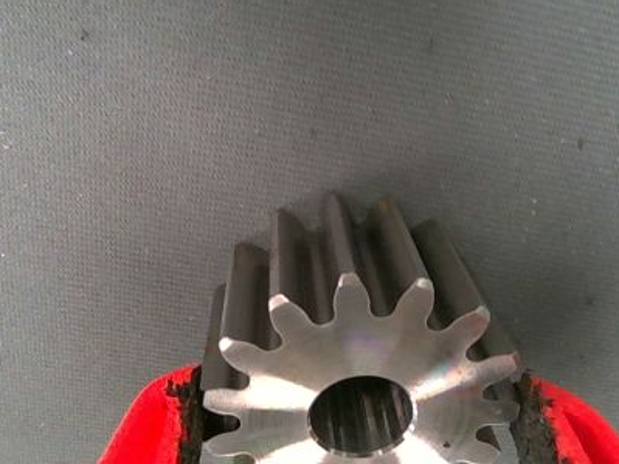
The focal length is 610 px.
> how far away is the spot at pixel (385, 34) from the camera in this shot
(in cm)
The spot at pixel (385, 34) sits about 9.5 centimeters away.
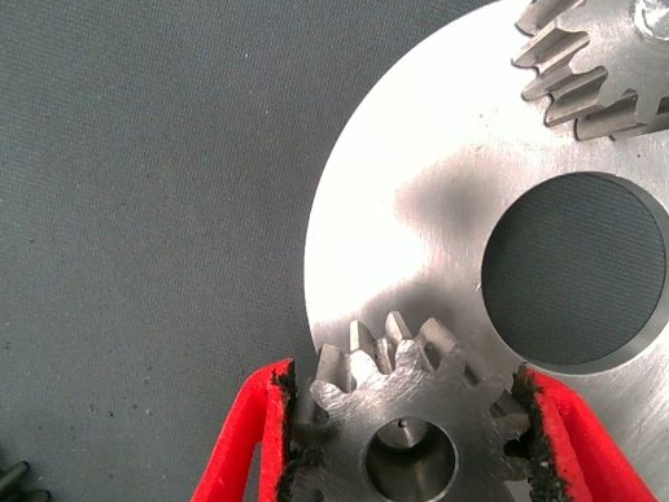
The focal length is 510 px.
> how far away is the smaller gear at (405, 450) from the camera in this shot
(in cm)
The smaller gear at (405, 450) sits about 8.8 centimeters away.
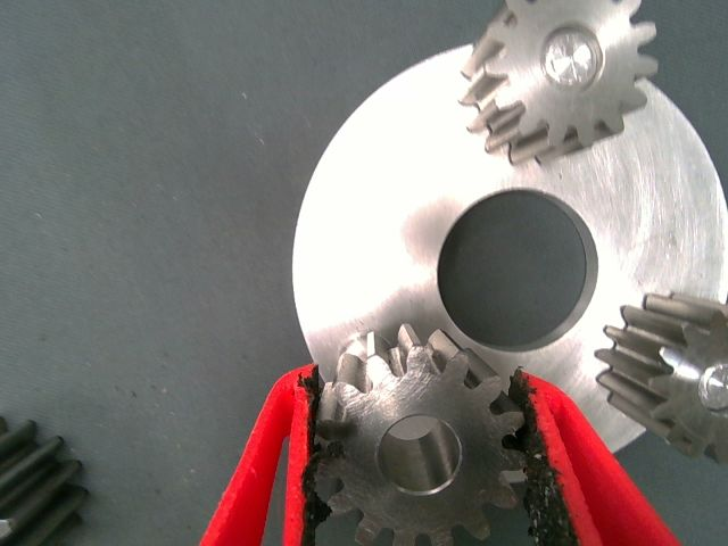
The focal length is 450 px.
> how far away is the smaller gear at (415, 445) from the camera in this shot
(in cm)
The smaller gear at (415, 445) sits about 9.2 centimeters away.
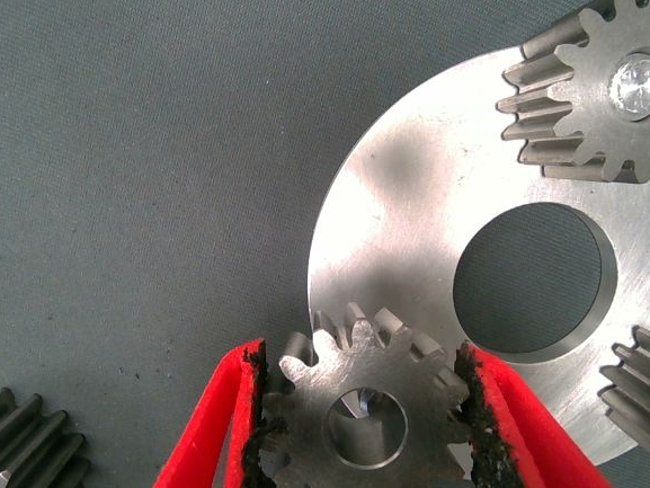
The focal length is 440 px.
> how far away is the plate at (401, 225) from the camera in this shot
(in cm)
The plate at (401, 225) sits about 12.6 centimeters away.
